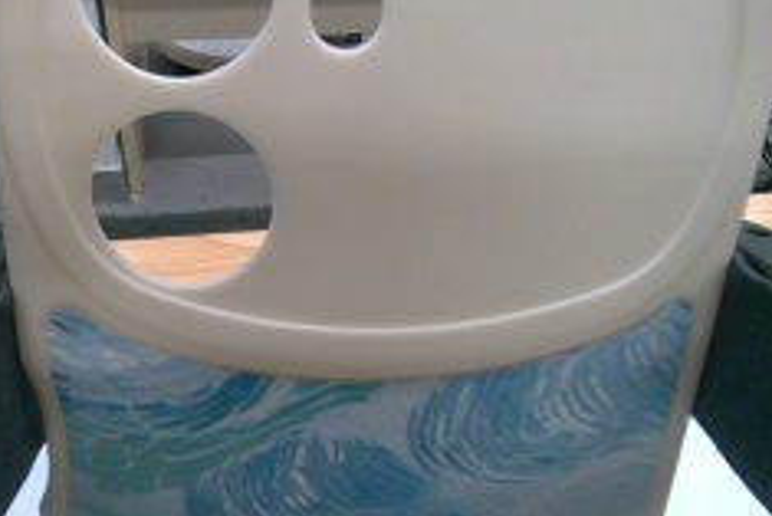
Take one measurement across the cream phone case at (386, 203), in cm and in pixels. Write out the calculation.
Physical size ≈ 7.6 cm
Edges: (1, 203), (744, 203)
Size in pixels = 744 - 1 = 743 px
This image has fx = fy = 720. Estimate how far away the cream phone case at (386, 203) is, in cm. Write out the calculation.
Depth = focal length * physical size / size in pixels = 720 * 7.6 / 743 = 7.4 cm
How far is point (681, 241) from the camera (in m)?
0.074
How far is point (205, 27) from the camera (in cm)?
131.5
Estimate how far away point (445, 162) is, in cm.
7.0
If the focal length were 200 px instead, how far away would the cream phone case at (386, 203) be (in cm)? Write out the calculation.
Depth = focal length * physical size / size in pixels = 200 * 7.6 / 743 = 2.0 cm
